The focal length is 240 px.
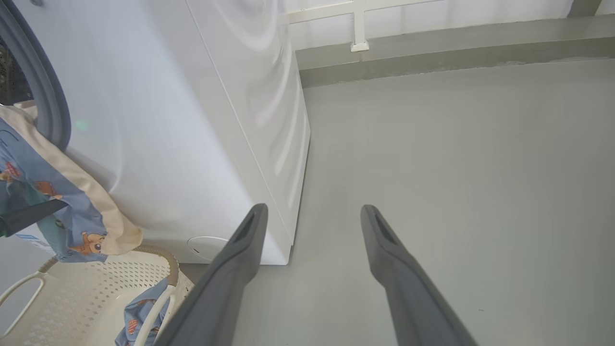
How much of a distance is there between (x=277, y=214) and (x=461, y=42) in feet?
3.229

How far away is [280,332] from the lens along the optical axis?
0.388 m

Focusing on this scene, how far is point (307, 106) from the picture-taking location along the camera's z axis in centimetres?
86.9

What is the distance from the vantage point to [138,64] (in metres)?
0.179

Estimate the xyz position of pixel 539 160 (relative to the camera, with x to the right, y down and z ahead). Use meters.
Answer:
(0.535, -0.072, 0.519)

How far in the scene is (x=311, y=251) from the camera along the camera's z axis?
478mm

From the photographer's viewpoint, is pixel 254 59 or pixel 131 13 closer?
pixel 131 13

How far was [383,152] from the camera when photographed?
633 mm

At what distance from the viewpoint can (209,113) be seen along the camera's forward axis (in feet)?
0.709

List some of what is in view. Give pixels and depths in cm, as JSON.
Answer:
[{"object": "grey kerb", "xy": [456, 47], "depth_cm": 82.4}]

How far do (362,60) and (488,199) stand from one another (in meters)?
0.685

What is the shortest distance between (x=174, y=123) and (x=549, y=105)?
926 millimetres

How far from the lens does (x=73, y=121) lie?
253 millimetres

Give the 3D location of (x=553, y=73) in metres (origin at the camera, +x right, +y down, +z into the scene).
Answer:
(0.821, -0.393, 0.735)

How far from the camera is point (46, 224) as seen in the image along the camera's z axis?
27.6 centimetres

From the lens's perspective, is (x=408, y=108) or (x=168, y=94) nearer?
(x=168, y=94)

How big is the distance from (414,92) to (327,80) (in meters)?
0.337
